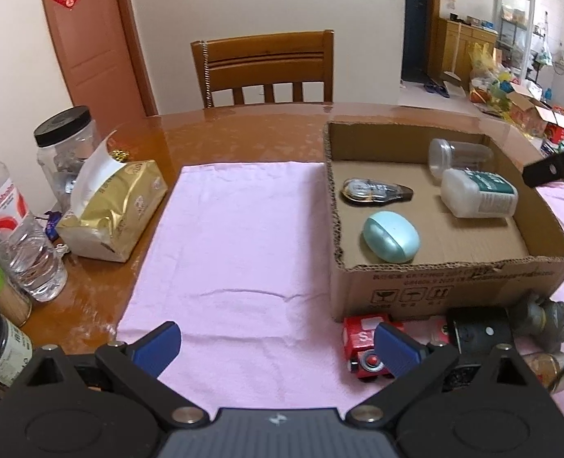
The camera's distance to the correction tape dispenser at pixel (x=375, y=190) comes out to 337 mm.
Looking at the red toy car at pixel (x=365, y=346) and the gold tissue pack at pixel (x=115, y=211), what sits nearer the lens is the red toy car.
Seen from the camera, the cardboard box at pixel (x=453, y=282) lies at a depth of 204 mm.
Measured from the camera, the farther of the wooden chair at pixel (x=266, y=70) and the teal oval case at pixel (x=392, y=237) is the wooden chair.
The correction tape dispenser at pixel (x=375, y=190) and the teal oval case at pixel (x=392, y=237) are 87 mm apart.
